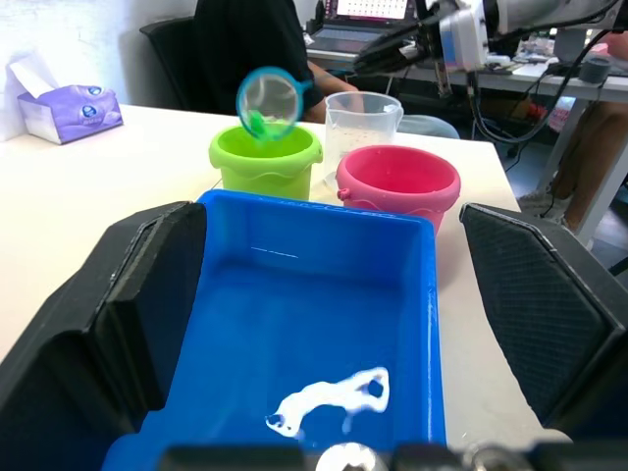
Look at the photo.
camera to pixel (x=120, y=70) longer than camera to pixel (x=315, y=195)?
Yes
Report the point-to-point distance between pixel (x=333, y=407) and pixel (x=120, y=70).
Approximately 890mm
How far is pixel (x=359, y=332) away from pixel (x=394, y=163)?
Approximately 190mm
How much distance separates the camera from pixel (x=296, y=186)?
Approximately 387mm
